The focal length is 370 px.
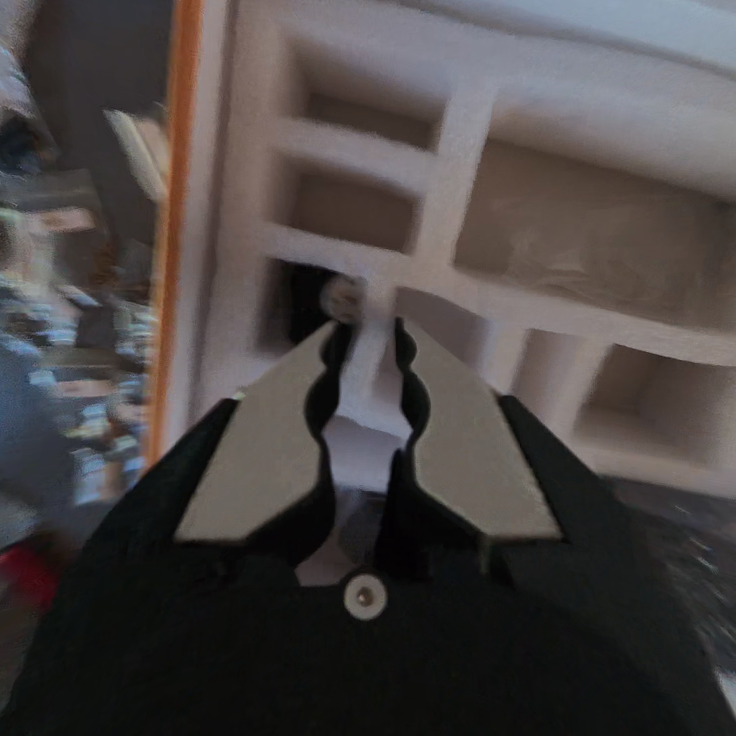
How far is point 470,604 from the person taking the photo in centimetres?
5.1

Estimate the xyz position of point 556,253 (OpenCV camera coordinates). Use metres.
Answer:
(0.085, -0.052, 0.164)

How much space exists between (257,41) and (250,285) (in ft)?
0.251

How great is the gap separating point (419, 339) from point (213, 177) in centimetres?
8.7

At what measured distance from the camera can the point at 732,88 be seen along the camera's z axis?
12.0 centimetres

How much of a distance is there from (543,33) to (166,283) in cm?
14.7

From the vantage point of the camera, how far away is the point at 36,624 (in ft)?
0.916

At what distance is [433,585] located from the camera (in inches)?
2.22

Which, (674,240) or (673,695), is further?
(674,240)

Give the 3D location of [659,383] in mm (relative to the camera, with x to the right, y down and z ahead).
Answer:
(160, 8, 202)

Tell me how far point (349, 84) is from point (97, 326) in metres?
0.186

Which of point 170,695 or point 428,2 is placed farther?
point 428,2

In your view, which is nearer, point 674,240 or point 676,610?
point 676,610

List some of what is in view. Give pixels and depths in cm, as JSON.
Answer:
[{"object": "white foam insert", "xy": [454, 158], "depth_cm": 12.8}, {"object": "orange box", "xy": [181, 158], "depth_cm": 11.2}]

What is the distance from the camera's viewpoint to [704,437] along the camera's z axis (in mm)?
172

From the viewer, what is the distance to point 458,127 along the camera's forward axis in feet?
0.412

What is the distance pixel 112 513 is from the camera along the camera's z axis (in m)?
0.068

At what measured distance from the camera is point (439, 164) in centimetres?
12.9
